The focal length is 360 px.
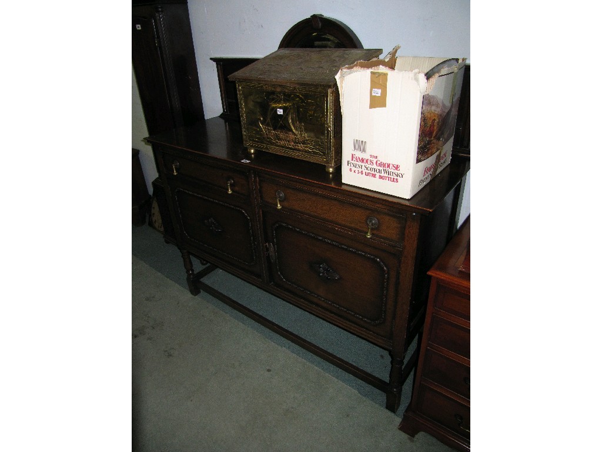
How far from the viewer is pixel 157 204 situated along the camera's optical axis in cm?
309

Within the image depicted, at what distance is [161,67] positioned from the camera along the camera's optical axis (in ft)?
7.73

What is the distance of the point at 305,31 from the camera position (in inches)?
72.2

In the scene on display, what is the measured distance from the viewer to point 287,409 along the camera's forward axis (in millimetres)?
1853

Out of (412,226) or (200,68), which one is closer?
(412,226)

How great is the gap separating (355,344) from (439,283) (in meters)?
1.09

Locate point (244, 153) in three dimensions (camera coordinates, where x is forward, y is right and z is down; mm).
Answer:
(1741, -276, -353)

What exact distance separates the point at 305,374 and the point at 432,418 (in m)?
0.70

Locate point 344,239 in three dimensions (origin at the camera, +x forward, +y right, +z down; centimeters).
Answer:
(151, 18, 6)

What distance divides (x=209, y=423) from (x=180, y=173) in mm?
1329

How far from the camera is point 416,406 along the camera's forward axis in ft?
5.44

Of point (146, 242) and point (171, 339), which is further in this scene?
point (146, 242)

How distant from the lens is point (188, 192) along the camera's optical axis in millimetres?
2070

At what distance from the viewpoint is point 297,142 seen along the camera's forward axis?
1.57 meters

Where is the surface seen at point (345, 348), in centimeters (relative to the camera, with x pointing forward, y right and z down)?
(218, 27, 74)

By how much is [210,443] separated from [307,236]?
1103mm

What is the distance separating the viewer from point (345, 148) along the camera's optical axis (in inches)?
51.3

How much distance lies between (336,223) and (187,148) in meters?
0.88

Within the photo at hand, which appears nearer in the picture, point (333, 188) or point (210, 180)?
point (333, 188)

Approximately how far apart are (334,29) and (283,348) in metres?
1.79

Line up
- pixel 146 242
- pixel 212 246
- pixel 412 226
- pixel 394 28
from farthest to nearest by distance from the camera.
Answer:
pixel 146 242, pixel 212 246, pixel 394 28, pixel 412 226

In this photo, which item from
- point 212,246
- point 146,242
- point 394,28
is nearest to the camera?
point 394,28

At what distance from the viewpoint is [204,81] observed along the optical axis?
2.46 metres
